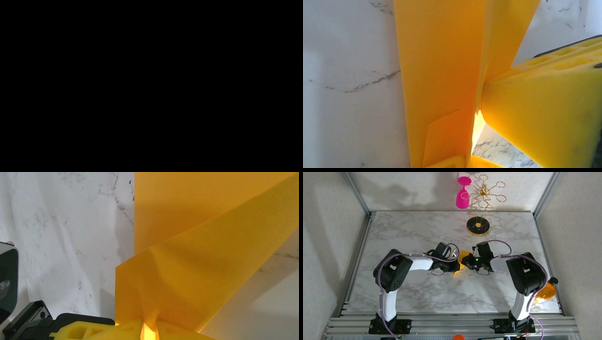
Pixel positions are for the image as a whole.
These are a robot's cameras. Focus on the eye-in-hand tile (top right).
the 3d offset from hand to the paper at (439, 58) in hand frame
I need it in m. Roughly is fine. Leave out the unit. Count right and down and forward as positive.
-0.01, -0.05, +0.01

